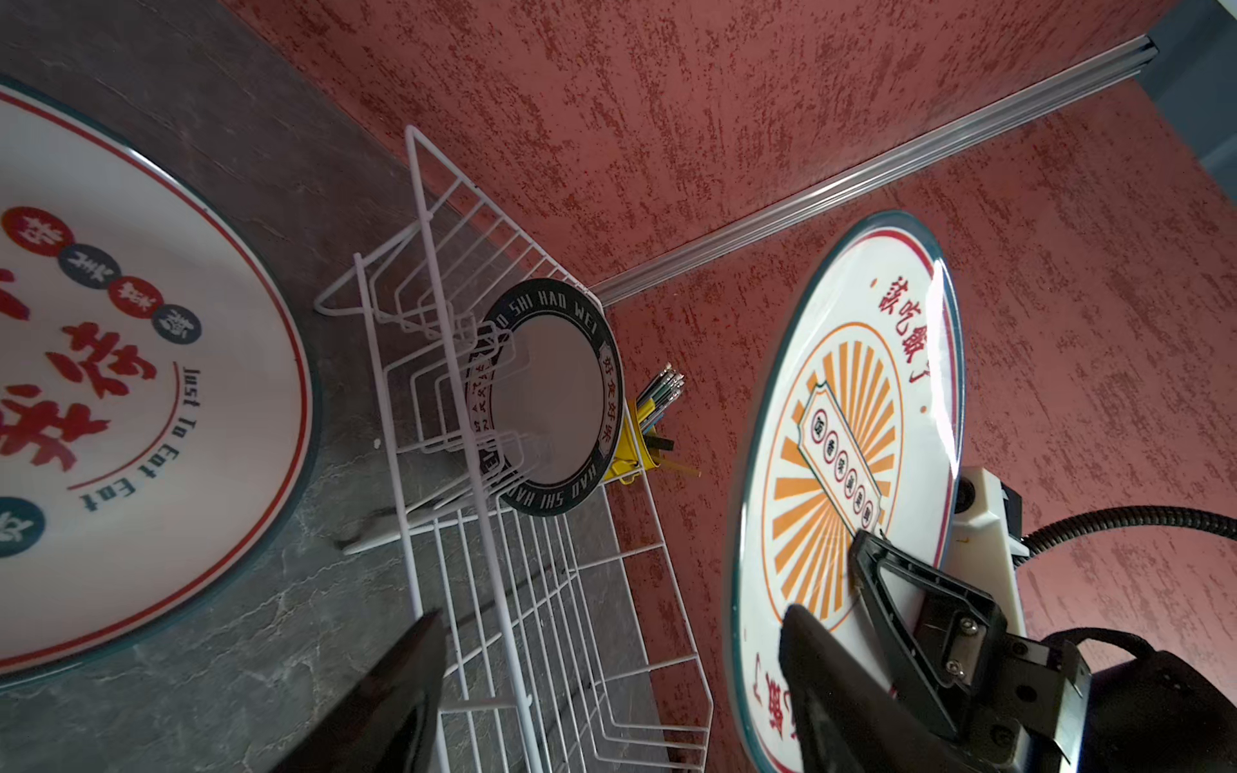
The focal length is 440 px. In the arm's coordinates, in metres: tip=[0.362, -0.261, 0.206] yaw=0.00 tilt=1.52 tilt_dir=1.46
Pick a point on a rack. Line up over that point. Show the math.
Rack: at (556, 688)
Going straight down, the gripper lands: below the picture
Error right in the picture ≈ 0.298 m
Error up in the picture ≈ 0.142 m
Picture right, in the arm's axes = (cos(yaw), sin(yaw)) = (cos(0.00), sin(0.00)) = (1.000, 0.000)
Picture up, in the arm's axes = (-sin(yaw), cos(yaw)) = (0.000, 1.000)
Move = error right × picture right + error up × picture up = 0.298 × (1.000, 0.000) + 0.142 × (0.000, 1.000) = (0.298, 0.142) m
Goal = tip + move = (0.362, -0.261) + (0.298, 0.142) = (0.660, -0.119) m
Length of the move = √(0.298² + 0.142²) = 0.330 m
Already lined up (within 0.02 m)? 0.330 ≥ 0.02, so no
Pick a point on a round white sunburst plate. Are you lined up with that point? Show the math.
Round white sunburst plate: at (857, 430)
Going straight down, the gripper lands: below the picture
Error right in the picture ≈ 0.064 m
Error up in the picture ≈ 0.092 m
Picture right, in the arm's axes = (cos(yaw), sin(yaw)) = (cos(0.00), sin(0.00)) = (1.000, 0.000)
Picture up, in the arm's axes = (-sin(yaw), cos(yaw)) = (0.000, 1.000)
Move = error right × picture right + error up × picture up = 0.064 × (1.000, 0.000) + 0.092 × (0.000, 1.000) = (0.064, 0.092) m
Goal = tip + move = (0.362, -0.261) + (0.064, 0.092) = (0.426, -0.169) m
Length of the move = √(0.064² + 0.092²) = 0.112 m
Lined up (within 0.02 m)? 0.112 ≥ 0.02, so no
